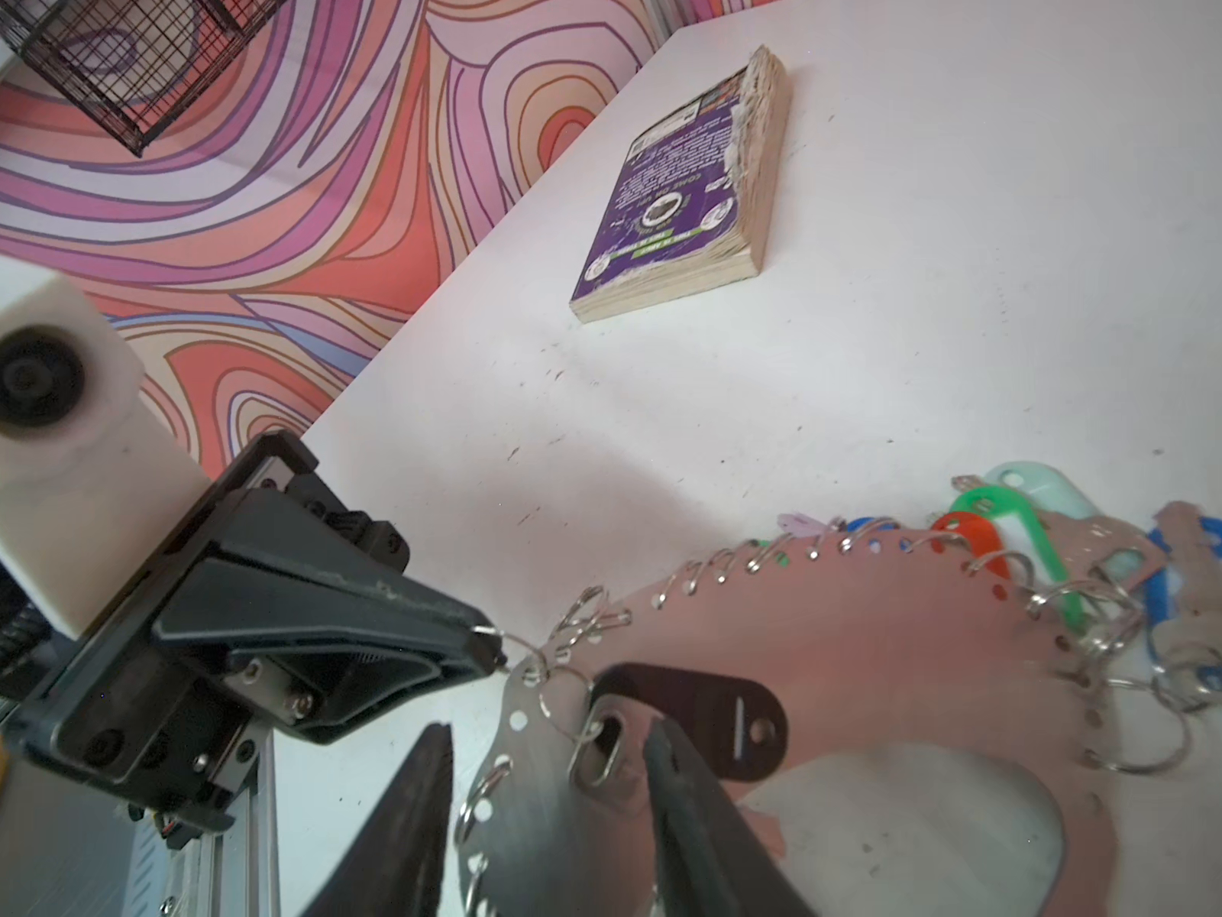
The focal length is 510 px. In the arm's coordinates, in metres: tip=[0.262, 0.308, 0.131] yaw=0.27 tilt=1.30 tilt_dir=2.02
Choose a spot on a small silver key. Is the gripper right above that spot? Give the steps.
Small silver key: pixel (602, 750)
Spot straight below the gripper: (612, 788)
Offset right in the picture ≈ -0.001 m
Offset up in the picture ≈ 0.008 m
Picture right, in the arm's axes = (cos(yaw), sin(yaw)) = (cos(0.27), sin(0.27)) = (0.964, 0.267)
Picture up, in the arm's axes = (-sin(yaw), cos(yaw)) = (-0.267, 0.964)
Move = offset right × picture right + offset up × picture up = -0.001 × (0.964, 0.267) + 0.008 × (-0.267, 0.964) = (-0.003, 0.007) m
Goal = tip + move = (0.262, 0.308) + (-0.003, 0.007) = (0.259, 0.315) m
Distance to move = √((-0.003)² + 0.007²) = 0.008 m
Lined up (within 0.02 m)? 0.008 < 0.02, so yes
